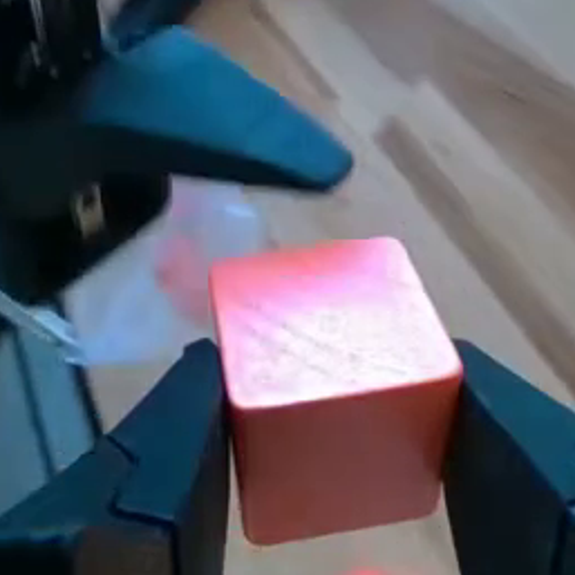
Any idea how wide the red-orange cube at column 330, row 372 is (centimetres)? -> 3
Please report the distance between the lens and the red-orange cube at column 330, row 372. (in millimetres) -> 90
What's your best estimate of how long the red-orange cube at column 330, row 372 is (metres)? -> 0.04
